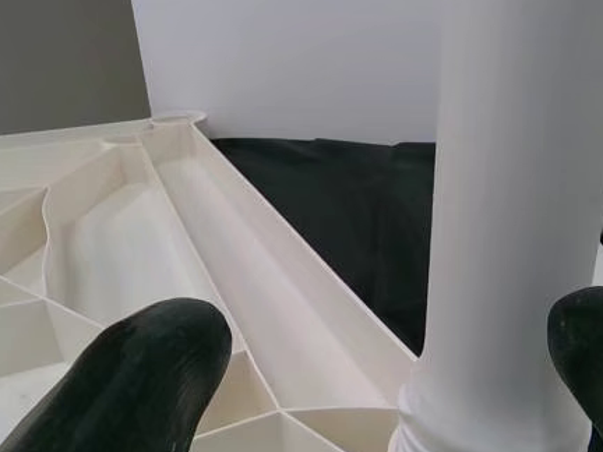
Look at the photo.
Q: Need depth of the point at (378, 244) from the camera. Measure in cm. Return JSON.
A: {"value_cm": 37.6}
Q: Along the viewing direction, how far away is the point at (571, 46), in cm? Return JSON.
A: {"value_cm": 9.7}
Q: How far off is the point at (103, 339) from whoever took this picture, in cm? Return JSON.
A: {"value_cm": 8.0}
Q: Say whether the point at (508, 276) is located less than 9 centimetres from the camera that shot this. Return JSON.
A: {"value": false}
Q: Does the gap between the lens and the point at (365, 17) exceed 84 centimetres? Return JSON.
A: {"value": false}
